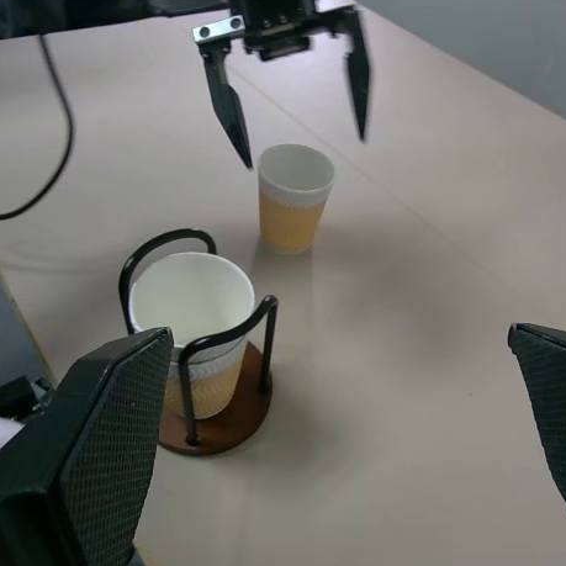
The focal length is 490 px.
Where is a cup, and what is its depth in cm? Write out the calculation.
Location: (296, 174)
Edge pixels: (296, 144), (296, 253)
Apparent size = 253 − 144 = 109 px
Actual size ≈ 9.8 cm
Distance from the camera = focal length × actual size ÷ apparent size = 490 × 9.8 ÷ 109 = 44.1 cm
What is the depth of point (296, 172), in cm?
44.6
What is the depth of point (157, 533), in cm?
29.1
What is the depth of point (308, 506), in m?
0.316
